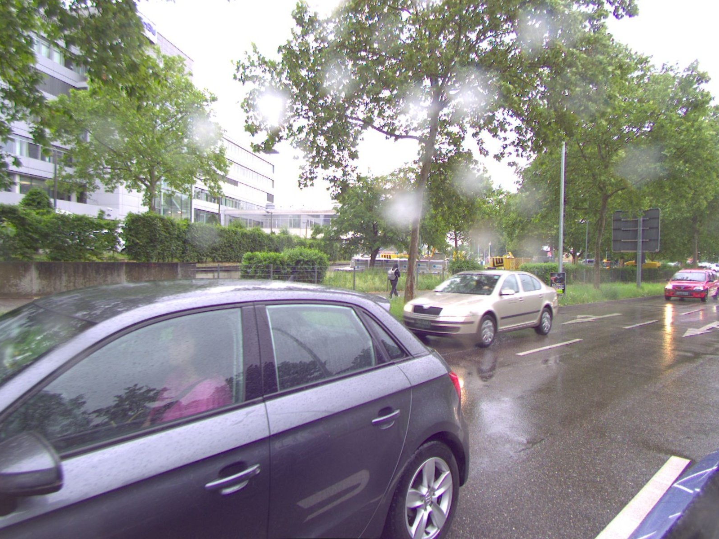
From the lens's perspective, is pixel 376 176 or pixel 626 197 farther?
pixel 376 176

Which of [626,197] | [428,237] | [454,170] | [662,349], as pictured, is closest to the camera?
[662,349]

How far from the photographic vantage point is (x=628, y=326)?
11979 millimetres

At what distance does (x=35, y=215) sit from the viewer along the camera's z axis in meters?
16.6

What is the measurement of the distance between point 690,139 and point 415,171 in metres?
12.2

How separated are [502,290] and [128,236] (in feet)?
45.6

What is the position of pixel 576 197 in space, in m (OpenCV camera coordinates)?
(10.99, -3.52, 23.44)

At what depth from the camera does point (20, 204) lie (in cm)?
1397

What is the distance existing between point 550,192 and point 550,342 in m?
17.8

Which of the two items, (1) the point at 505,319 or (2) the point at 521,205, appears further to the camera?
(2) the point at 521,205

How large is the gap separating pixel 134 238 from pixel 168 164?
1055 centimetres

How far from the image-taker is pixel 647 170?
21402 mm

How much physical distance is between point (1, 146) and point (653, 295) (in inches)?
1102

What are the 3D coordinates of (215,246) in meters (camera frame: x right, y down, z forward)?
(-7.38, -1.12, 22.37)

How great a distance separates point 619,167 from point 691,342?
15.4 metres

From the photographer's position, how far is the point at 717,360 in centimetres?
777

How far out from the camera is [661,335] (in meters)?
10.4

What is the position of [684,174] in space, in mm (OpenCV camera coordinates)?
(14885, -4213, 21541)

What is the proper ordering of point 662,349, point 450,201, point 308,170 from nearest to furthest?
1. point 662,349
2. point 308,170
3. point 450,201

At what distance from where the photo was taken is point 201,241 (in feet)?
68.5

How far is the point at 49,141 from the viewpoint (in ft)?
26.3

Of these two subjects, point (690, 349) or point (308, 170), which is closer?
point (690, 349)

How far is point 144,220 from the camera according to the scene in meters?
16.9
